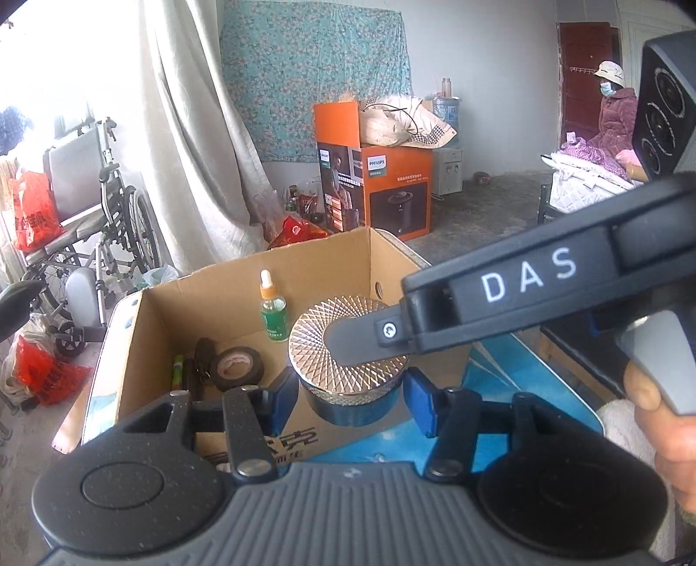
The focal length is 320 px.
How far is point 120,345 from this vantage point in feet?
1.419

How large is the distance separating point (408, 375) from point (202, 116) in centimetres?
130.3

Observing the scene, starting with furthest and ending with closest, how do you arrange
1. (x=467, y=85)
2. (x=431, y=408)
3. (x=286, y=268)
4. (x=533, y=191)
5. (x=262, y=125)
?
(x=533, y=191)
(x=467, y=85)
(x=262, y=125)
(x=286, y=268)
(x=431, y=408)

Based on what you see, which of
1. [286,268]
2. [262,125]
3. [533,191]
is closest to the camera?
[286,268]

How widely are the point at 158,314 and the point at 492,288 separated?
0.411 meters

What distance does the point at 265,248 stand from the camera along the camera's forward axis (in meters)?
1.509

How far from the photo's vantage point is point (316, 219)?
1.998 meters

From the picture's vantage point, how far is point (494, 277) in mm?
69

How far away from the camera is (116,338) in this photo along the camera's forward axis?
0.449 metres

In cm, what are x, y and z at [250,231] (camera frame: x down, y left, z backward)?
(-28.5, 44.0, -137.9)

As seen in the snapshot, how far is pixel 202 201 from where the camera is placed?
1194 mm

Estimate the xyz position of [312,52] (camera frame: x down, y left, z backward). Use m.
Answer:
(-1.525, 0.238, -1.612)

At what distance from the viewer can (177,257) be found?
4.109 feet

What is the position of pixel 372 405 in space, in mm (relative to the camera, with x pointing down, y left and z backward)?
(48, -10, -137)

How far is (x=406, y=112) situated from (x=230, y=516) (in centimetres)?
171.6

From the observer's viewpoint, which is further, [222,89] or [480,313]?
[222,89]

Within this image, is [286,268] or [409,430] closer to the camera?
[409,430]

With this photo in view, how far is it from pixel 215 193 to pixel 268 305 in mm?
1071

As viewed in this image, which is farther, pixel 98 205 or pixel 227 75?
pixel 227 75

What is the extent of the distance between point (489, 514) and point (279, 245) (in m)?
1.614

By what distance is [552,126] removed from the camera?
108.21 inches

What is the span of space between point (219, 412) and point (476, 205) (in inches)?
91.85

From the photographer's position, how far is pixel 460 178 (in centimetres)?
233.5
